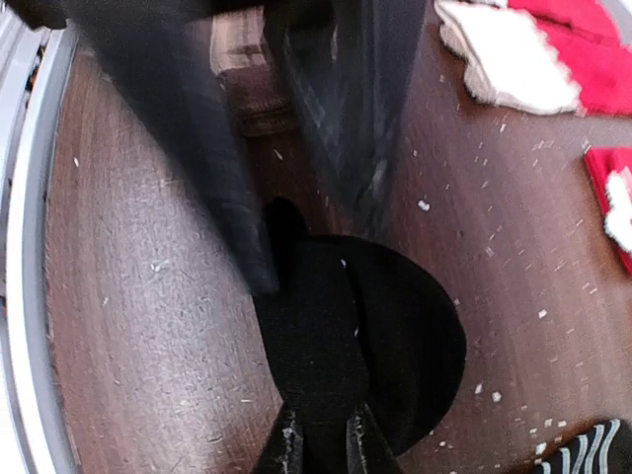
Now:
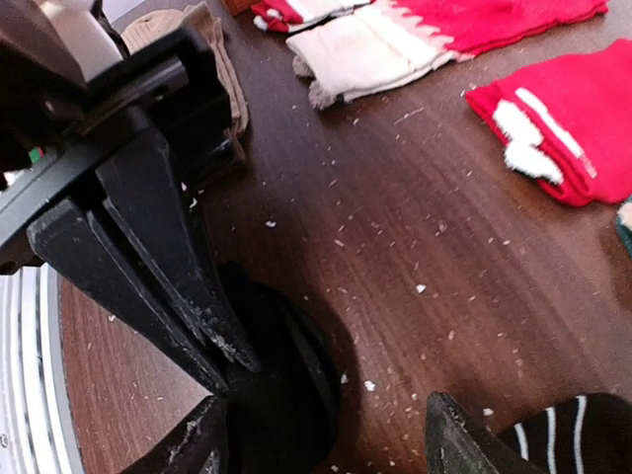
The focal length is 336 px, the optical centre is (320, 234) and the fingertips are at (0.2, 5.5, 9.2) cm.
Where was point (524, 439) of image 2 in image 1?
[568, 456]
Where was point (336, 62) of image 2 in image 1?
[499, 60]
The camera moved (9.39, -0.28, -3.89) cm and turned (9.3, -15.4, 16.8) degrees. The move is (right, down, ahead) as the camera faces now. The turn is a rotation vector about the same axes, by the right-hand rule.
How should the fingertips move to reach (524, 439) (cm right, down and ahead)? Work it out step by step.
Match in image 1: (568, 456)
Lens distortion: too large to triangulate
Depth by eye ≈ 8.5 cm
Right of the camera ≈ 7.0 cm
Down from the camera ≈ 7.0 cm
Offset = (right, down, depth) − fingertips = (7.0, 7.0, 8.5) − (0.2, 5.5, 9.2) = (6.8, 1.5, -0.7) cm
Would closing now pinch that exact spot? no
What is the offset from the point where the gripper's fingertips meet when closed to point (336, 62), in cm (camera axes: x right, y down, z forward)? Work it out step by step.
Match in image 1: (499, 60)
Lens distortion: too large to triangulate
Depth by eye ≈ 17.5 cm
Right of the camera ≈ 0.9 cm
Down from the camera ≈ -9.8 cm
Offset = (right, down, depth) − fingertips = (0.9, -9.8, 17.5) − (0.2, 5.5, 9.2) = (0.7, -15.3, 8.3) cm
Would closing now pinch that exact spot? no
